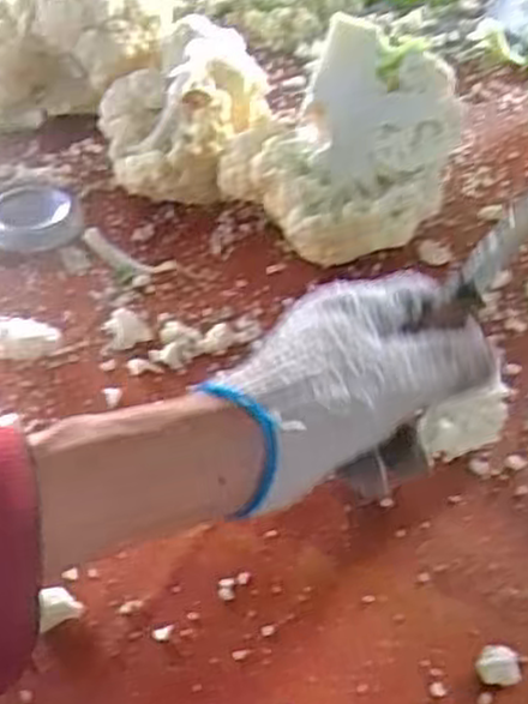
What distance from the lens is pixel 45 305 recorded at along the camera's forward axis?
0.506m

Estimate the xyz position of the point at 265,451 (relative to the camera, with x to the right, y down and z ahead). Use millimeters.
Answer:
(1, 36, 330)

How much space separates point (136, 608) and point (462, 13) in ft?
1.959

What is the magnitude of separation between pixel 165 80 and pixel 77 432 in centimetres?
30.1

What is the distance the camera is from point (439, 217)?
579mm

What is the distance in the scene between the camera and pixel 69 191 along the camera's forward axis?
1.925 ft

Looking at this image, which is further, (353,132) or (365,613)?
(353,132)

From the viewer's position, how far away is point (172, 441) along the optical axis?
0.325 m

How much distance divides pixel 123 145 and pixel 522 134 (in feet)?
0.919

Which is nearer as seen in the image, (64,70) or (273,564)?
(273,564)

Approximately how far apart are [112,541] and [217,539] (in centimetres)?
7.8

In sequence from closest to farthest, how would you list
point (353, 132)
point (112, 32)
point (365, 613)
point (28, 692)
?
point (28, 692) < point (365, 613) < point (353, 132) < point (112, 32)

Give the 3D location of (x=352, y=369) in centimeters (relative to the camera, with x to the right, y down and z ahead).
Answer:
(3.3, 0.7, 34.7)

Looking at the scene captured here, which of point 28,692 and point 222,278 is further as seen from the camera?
point 222,278

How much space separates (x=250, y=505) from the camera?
34.1 centimetres

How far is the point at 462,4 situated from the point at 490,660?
1.941ft

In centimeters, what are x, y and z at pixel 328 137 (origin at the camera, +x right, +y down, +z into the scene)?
(3.5, -12.0, 52.4)

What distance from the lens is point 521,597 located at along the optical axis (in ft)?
1.283

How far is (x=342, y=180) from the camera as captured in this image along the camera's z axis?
1.676ft

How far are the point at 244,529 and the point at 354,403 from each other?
9.6 cm

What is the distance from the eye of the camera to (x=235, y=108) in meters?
0.573

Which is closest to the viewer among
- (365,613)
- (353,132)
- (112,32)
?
(365,613)

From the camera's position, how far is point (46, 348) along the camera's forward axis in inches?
18.64
